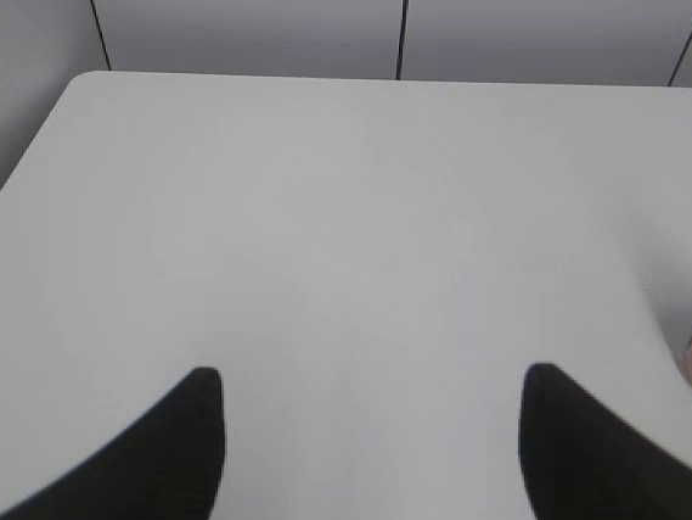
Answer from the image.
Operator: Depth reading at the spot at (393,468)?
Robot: Roughly 12.7 inches.
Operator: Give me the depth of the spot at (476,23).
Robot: Roughly 24.4 inches.
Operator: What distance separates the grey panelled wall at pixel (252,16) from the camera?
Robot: Roughly 24.4 inches.
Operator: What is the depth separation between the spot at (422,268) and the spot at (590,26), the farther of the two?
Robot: Roughly 7.6 inches.
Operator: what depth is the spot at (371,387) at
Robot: Roughly 14.0 inches.
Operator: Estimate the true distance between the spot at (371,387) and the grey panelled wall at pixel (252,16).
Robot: Roughly 17.2 inches.
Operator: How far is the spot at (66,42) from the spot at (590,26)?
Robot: Roughly 20.9 inches.
